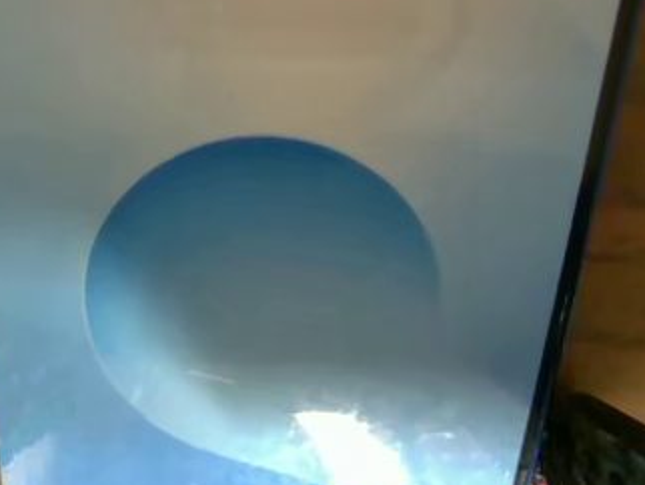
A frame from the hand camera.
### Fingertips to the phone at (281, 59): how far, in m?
0.055

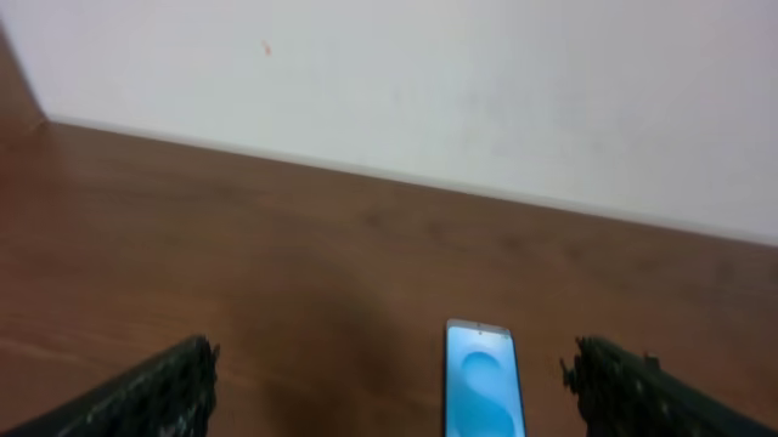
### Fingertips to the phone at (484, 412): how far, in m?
0.321

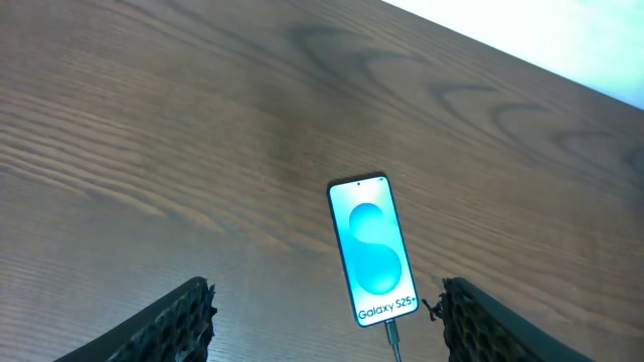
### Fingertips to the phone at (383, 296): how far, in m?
0.284

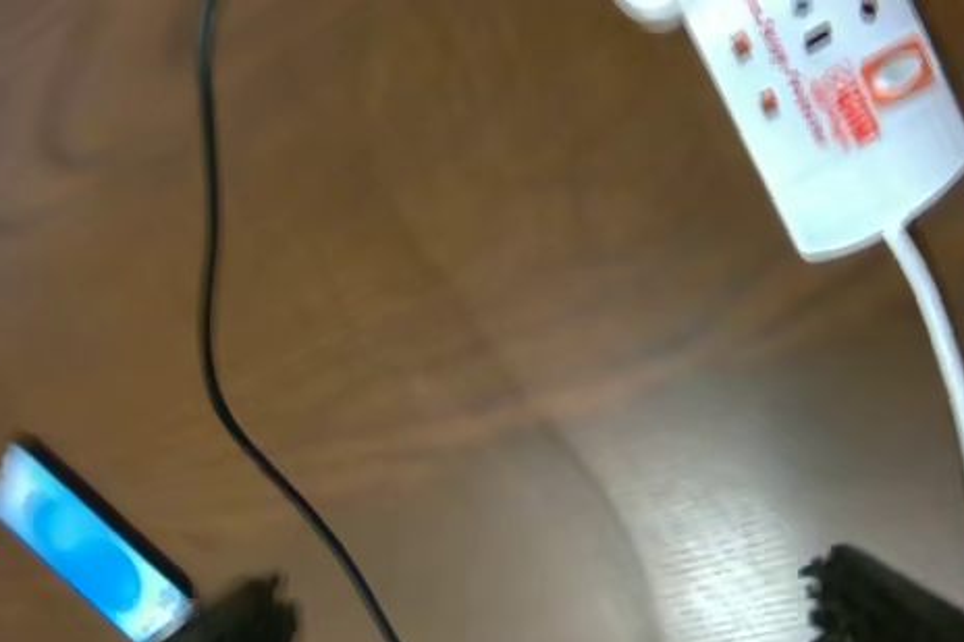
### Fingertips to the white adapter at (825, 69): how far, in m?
0.219

